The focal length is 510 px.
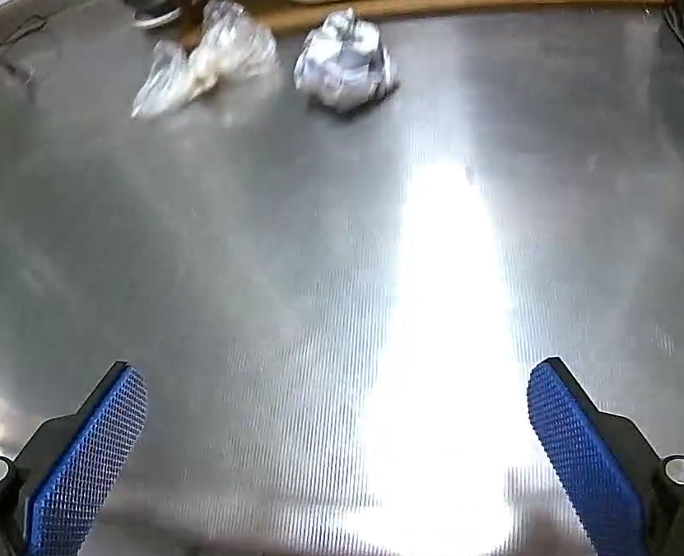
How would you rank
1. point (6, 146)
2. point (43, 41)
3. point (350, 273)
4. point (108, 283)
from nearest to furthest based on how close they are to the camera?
point (350, 273), point (108, 283), point (6, 146), point (43, 41)

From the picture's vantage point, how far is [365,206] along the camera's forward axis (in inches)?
10.26

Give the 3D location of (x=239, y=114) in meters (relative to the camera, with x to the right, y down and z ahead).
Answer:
(-0.070, -0.111, 0.328)

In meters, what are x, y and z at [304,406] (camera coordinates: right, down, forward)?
(-0.015, 0.054, 0.210)

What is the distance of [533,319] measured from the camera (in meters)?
0.208

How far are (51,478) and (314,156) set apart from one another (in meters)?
0.246

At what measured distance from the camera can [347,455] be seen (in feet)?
0.638

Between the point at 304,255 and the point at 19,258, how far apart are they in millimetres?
213

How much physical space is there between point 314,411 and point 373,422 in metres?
0.026

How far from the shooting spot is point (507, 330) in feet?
0.682

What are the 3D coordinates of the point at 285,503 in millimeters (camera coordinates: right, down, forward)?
(-22, 91, 188)

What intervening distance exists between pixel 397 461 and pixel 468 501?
32mm

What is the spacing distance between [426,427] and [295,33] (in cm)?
32.0

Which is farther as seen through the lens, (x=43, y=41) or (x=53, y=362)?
(x=43, y=41)

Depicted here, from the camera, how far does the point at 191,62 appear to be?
0.338 metres

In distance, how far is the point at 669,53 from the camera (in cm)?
27.9

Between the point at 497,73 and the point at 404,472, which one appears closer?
the point at 404,472

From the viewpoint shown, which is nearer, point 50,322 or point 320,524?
point 320,524

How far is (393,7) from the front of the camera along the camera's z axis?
1.159 feet

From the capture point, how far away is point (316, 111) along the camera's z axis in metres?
0.312

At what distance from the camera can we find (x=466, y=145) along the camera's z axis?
27.0 cm

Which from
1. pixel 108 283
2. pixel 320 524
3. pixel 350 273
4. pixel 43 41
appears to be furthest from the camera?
pixel 43 41

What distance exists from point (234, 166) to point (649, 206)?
23.8 centimetres
